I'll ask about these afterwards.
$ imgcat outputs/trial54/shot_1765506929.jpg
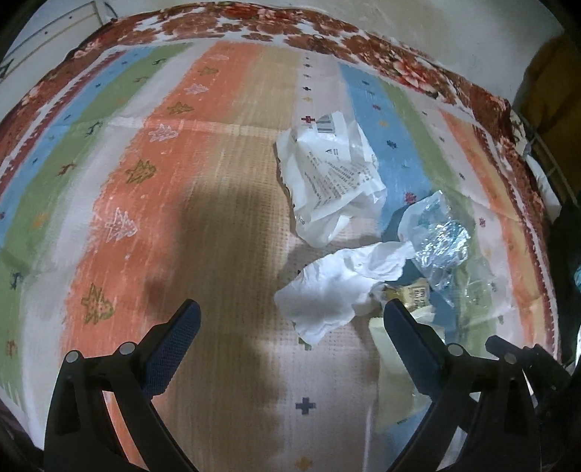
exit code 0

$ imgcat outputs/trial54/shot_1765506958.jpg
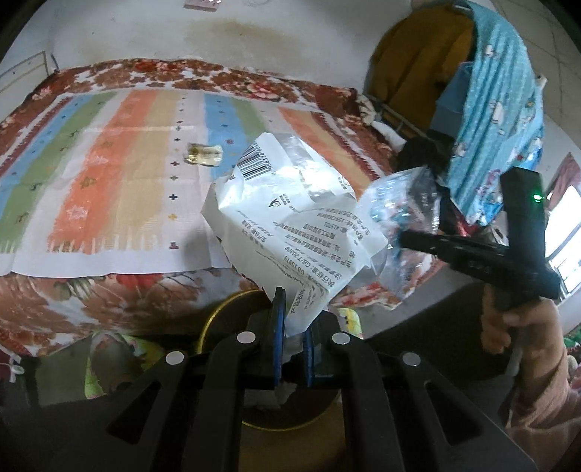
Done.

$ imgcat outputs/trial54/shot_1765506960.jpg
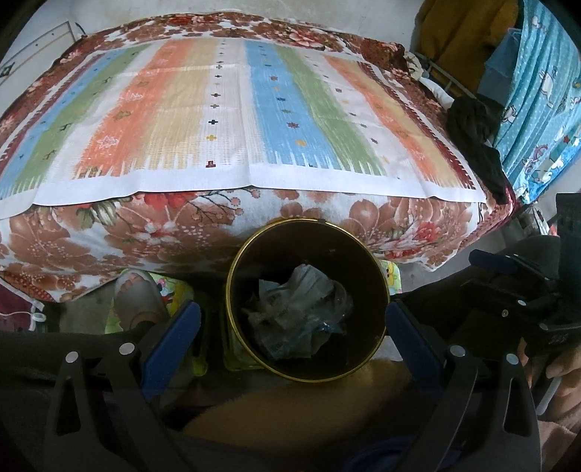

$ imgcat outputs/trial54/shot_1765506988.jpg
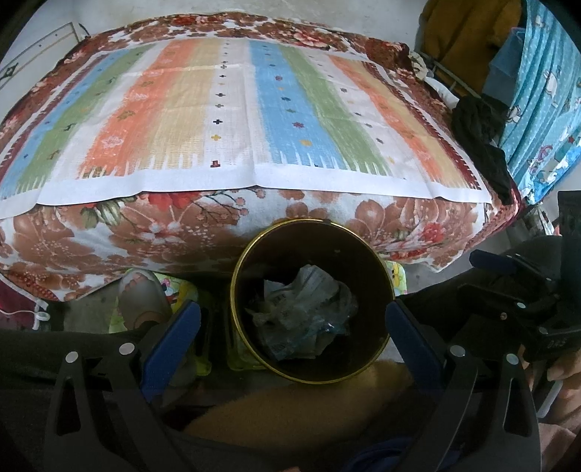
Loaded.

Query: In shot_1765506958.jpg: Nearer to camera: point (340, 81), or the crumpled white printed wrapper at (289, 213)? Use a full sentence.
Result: From the camera's viewpoint, the closer of point (340, 81) and the crumpled white printed wrapper at (289, 213) is the crumpled white printed wrapper at (289, 213).
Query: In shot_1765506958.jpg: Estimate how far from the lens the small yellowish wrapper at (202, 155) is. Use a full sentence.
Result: In camera coordinates, the small yellowish wrapper at (202, 155) has a depth of 45.5 cm.
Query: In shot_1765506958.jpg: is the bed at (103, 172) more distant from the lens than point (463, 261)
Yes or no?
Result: yes
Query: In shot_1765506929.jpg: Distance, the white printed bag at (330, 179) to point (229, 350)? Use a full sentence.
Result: The distance from the white printed bag at (330, 179) to point (229, 350) is 15.6 cm.
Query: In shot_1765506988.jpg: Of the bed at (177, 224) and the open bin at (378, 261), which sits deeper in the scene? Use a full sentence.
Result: Out of the bed at (177, 224) and the open bin at (378, 261), the one further from the camera is the open bin.
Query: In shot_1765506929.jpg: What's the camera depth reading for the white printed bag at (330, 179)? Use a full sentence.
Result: Seen from the camera, the white printed bag at (330, 179) lies at a depth of 17.4 cm.
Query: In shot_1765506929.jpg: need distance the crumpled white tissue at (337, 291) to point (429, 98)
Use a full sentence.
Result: Between the crumpled white tissue at (337, 291) and point (429, 98), the distance is 75.6 cm.
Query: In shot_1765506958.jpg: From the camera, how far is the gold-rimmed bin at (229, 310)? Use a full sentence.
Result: The range from the camera to the gold-rimmed bin at (229, 310) is 36.2 cm.
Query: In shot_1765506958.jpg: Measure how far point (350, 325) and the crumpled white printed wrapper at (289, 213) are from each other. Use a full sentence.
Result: A straight line from point (350, 325) to the crumpled white printed wrapper at (289, 213) would be 67.0 cm long.
